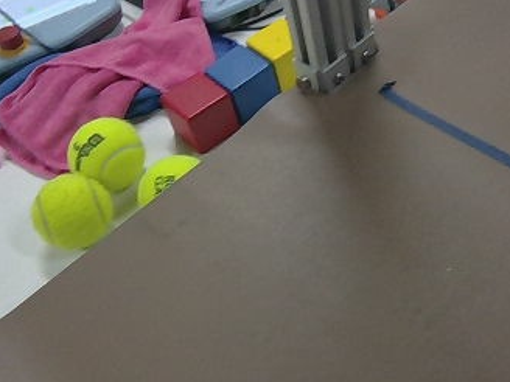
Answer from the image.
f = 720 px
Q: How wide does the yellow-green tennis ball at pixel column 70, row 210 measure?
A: 0.064 meters.
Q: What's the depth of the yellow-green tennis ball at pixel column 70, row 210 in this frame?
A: 0.588 meters.
